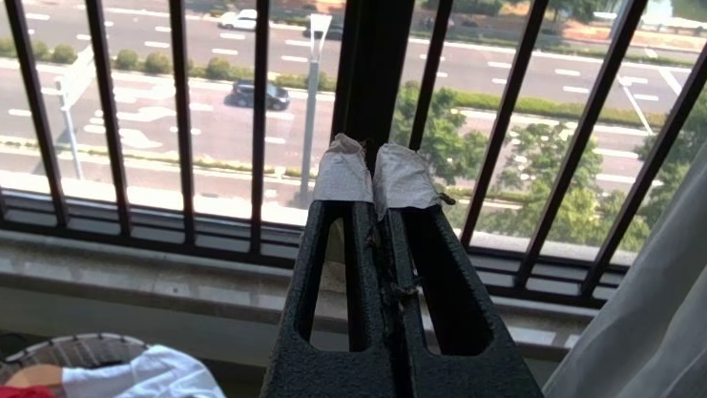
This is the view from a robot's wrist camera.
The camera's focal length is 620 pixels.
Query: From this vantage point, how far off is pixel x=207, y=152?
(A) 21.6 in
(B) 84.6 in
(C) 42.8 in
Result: C
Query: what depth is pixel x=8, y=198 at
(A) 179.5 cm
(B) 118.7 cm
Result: B
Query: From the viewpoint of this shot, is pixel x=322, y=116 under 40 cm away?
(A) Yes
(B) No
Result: B
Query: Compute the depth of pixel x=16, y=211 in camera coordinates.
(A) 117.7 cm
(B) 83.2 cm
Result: A
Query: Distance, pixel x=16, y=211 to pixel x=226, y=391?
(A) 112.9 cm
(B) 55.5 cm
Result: B
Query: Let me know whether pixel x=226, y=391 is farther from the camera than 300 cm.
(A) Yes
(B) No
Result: B
